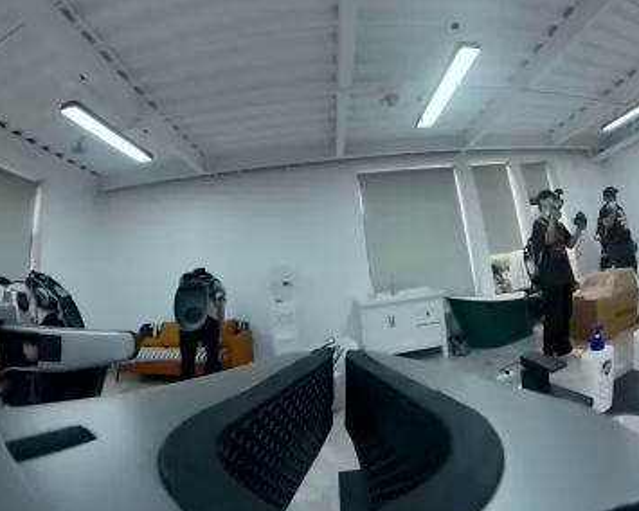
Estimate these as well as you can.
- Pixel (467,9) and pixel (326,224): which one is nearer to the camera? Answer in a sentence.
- The closer one is pixel (467,9).
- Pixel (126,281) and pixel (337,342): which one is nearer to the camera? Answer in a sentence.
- The closer one is pixel (337,342).
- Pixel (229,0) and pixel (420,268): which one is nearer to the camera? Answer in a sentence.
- The closer one is pixel (229,0).
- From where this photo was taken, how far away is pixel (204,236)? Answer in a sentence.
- Pixel (204,236) sits about 3.58 meters away.
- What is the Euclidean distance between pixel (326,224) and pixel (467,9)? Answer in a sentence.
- It comes to 2.78 meters.
